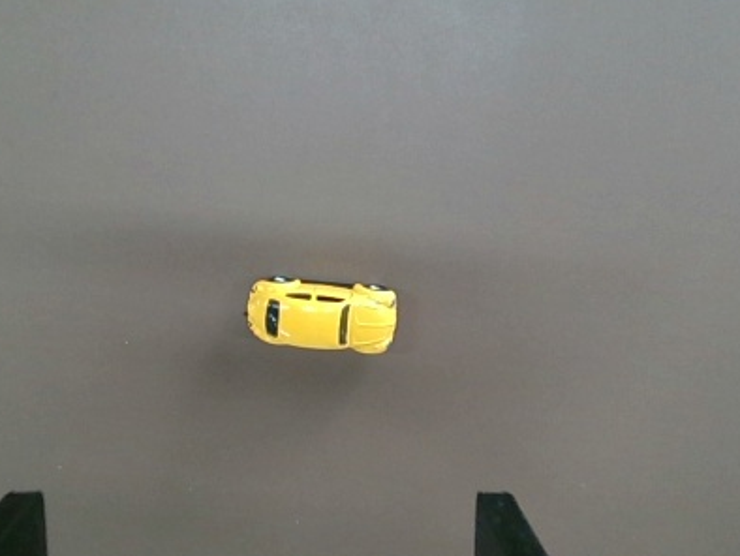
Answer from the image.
Prompt: Depth reading at the car at x=320, y=316? No need to be exact. Spell it out.
Response: fifty centimetres

Prompt: Please estimate how far the car at x=320, y=316 lies from pixel x=641, y=419. No need to be exact. Spell it out.
Response: twenty-six centimetres

Prompt: Camera-to-pixel x=292, y=53 range? No need to be exact. Spell it out.
Response: forty-nine centimetres

Prompt: What is the depth value of pixel x=502, y=314? No need to be exact. Spell it out.
Response: fifty-four centimetres

Prompt: Quick one: depth of pixel x=292, y=288? No need to be exact. Spell it out.
Response: fifty-one centimetres

Prompt: Which object has the greater depth, pixel x=641, y=419 or pixel x=55, y=8?
Response: pixel x=641, y=419

